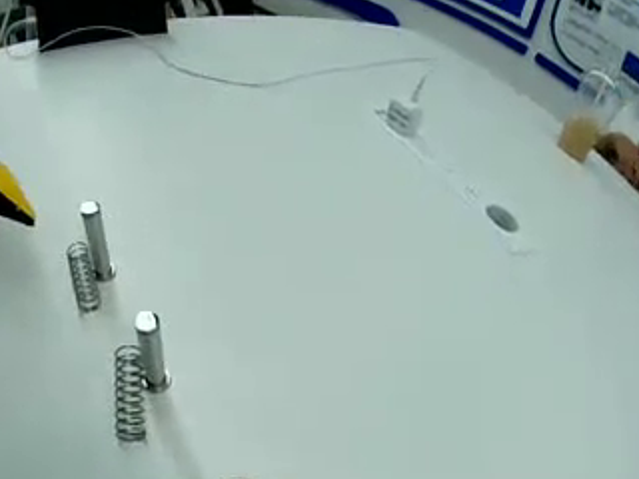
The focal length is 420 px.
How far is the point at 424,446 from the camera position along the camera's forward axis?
0.221 meters

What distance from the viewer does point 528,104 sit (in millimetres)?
849

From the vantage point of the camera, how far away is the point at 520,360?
28.8cm

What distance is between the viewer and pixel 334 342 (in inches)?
10.21

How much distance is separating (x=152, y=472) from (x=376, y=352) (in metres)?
0.153

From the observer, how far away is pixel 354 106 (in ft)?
1.755

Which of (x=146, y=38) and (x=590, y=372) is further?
(x=146, y=38)

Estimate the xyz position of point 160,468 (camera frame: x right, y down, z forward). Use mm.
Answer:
(-76, 113, 174)

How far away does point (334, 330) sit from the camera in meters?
0.266

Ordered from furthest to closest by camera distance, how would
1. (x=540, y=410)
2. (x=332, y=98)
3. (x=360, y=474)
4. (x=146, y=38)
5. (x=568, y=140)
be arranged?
(x=568, y=140) > (x=146, y=38) > (x=332, y=98) > (x=540, y=410) > (x=360, y=474)

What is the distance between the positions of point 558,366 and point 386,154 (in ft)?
0.910

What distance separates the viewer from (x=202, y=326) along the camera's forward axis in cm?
24.3

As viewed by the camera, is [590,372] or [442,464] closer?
[442,464]

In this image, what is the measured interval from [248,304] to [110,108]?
0.309 metres

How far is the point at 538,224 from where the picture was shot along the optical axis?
0.445 metres

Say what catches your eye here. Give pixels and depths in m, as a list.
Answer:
- spring [130, 396]: 0.197 m

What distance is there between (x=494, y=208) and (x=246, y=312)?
310mm

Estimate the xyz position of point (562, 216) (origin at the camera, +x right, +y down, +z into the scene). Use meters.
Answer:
(0.318, -0.039, 0.484)
